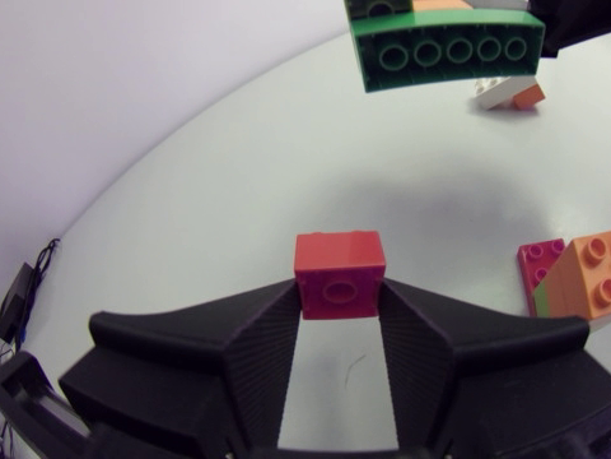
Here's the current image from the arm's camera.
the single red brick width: 3.2 centimetres
